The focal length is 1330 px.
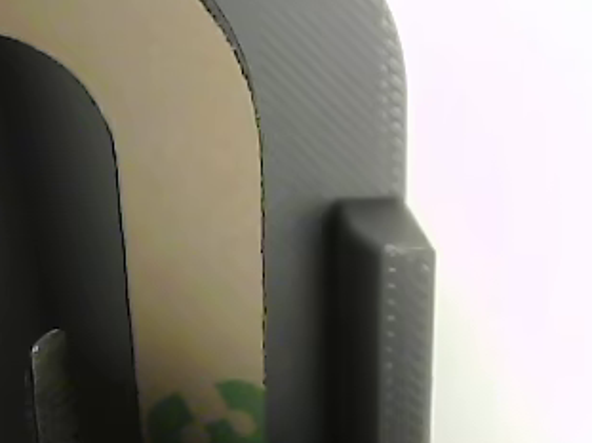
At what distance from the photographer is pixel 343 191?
0.538 ft

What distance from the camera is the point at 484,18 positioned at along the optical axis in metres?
0.208

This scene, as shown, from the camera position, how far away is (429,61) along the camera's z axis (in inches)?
8.25

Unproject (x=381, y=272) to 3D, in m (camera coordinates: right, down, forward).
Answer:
(0.010, 0.006, 0.147)

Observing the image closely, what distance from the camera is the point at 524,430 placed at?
22.8 cm

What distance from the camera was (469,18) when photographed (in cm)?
20.8

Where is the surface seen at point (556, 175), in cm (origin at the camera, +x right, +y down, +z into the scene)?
(4.3, -0.8, 21.6)

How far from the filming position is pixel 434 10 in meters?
0.207

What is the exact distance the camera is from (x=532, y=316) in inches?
8.75

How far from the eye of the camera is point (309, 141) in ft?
0.531

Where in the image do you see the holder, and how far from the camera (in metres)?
[318, 35], 0.158 metres

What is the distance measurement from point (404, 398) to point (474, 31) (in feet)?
0.254
